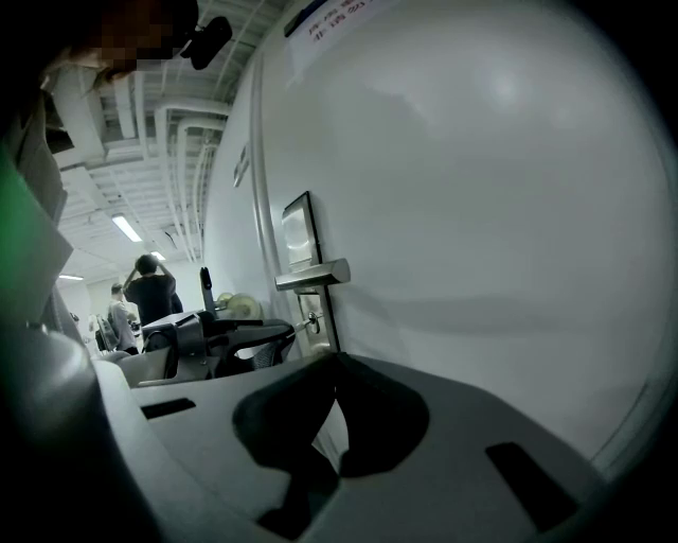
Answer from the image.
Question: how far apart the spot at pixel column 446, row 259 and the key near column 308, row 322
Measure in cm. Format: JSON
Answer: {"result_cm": 21.9}

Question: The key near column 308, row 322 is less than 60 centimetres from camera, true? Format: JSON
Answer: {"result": true}

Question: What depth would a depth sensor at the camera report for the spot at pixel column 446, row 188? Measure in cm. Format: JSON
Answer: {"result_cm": 11.0}

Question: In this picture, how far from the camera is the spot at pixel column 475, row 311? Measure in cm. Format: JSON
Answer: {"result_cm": 11.0}

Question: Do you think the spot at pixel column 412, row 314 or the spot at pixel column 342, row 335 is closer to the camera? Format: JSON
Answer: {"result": "spot at pixel column 412, row 314"}

